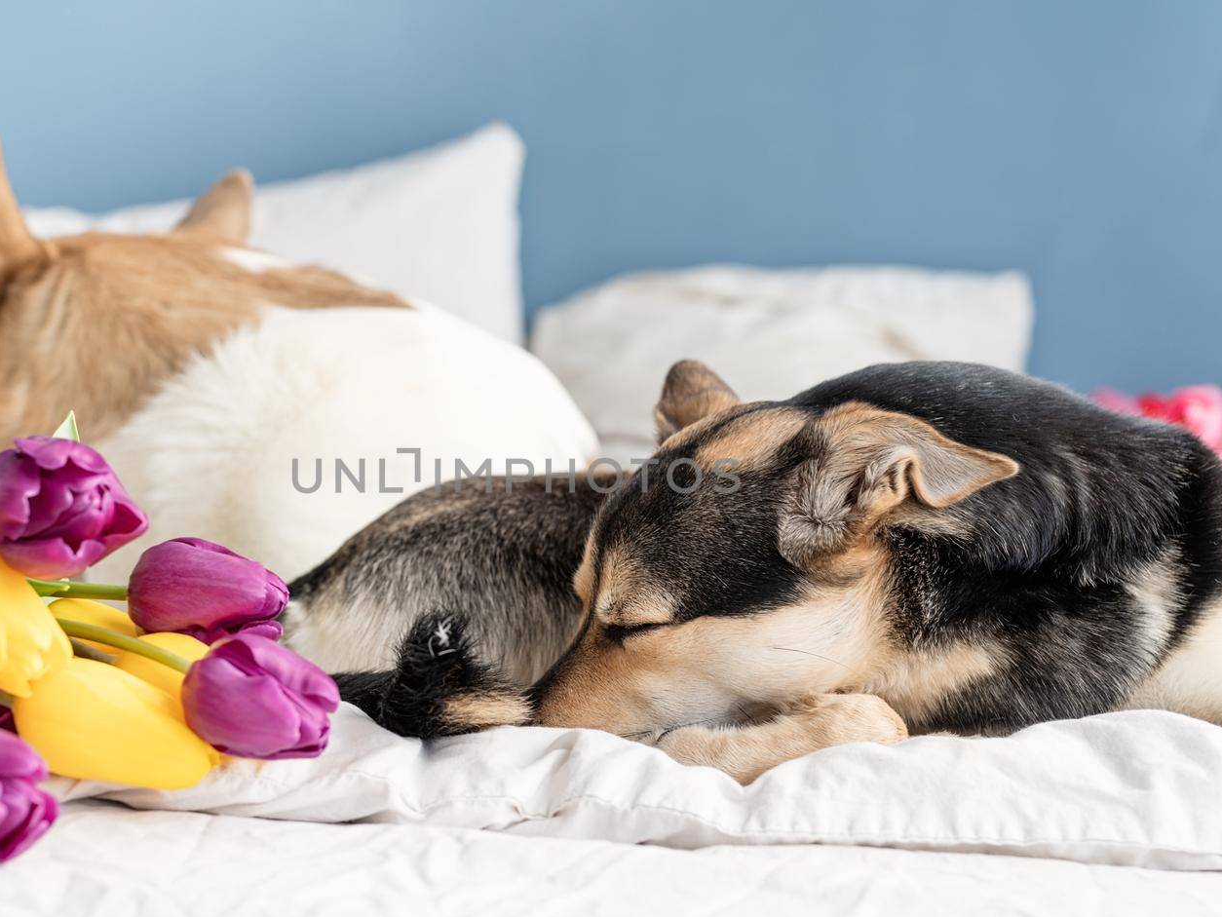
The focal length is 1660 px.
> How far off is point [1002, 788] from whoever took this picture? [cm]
63.5cm
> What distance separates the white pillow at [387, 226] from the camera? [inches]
55.0in
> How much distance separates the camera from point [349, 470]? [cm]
91.6cm
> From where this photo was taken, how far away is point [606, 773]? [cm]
64.6cm
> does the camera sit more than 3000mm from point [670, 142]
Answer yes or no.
no
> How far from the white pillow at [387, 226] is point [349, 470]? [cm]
52.2cm
